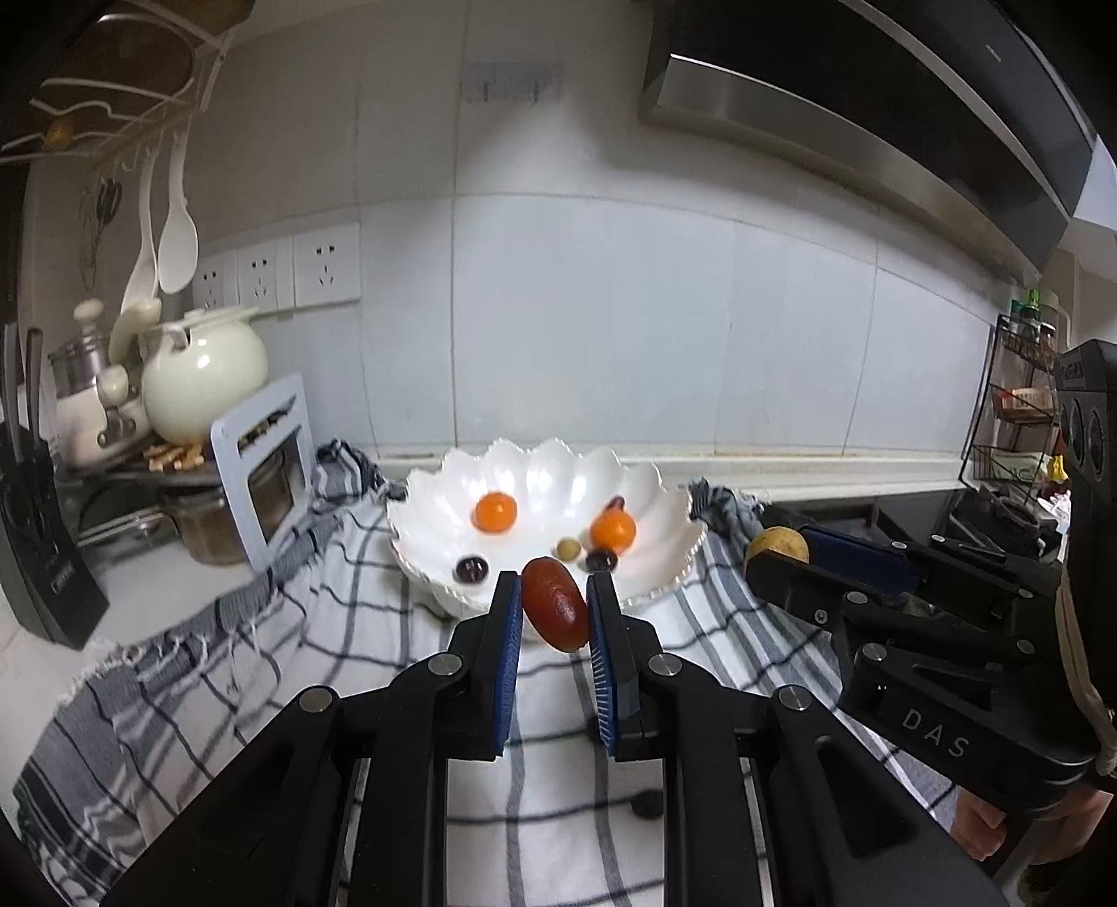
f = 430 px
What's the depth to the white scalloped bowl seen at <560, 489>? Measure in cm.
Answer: 49.8
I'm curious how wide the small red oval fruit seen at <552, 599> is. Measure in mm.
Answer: 17
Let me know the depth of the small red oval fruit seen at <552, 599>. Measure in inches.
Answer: 4.6
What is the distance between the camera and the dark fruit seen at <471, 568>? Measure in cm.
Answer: 36.0
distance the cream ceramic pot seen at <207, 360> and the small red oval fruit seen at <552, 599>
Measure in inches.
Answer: 15.9
